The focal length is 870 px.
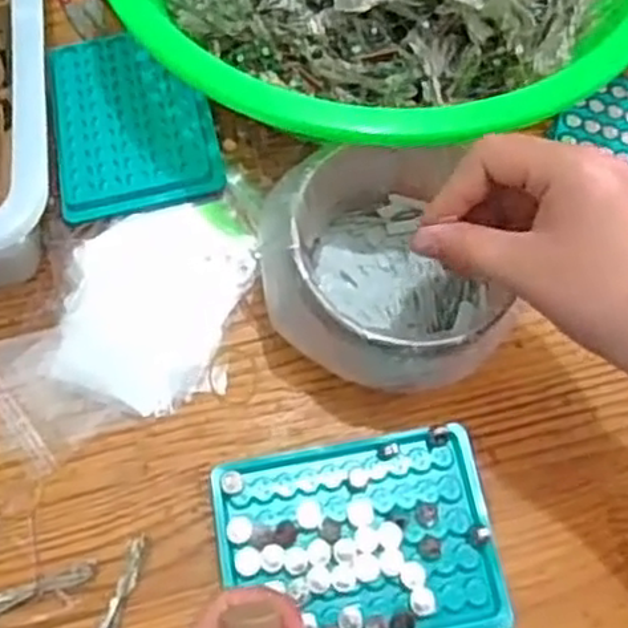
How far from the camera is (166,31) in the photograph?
423mm

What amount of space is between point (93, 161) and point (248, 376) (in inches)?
6.07

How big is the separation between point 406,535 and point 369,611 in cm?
3.8

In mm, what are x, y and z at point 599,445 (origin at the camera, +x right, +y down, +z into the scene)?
(147, 65, 474)

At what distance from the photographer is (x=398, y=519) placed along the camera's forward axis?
0.449 m

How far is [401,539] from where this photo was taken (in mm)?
445

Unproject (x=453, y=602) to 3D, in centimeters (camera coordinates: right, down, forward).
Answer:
(6.5, 13.1, 44.0)

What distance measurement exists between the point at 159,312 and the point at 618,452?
0.251m

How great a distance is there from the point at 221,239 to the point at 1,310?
0.126m

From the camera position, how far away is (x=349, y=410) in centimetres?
47.8

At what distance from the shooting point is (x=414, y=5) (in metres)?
0.480

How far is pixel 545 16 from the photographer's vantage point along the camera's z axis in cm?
45.4

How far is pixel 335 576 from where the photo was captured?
1.435 feet

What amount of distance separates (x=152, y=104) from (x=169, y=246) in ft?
0.297

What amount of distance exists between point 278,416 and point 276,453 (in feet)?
0.064

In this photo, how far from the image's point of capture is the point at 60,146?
500mm

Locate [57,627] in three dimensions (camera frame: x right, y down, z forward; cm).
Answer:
(-12.0, 14.3, 43.4)

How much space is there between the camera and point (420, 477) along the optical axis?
45.7cm

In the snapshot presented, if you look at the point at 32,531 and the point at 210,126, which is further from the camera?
the point at 210,126
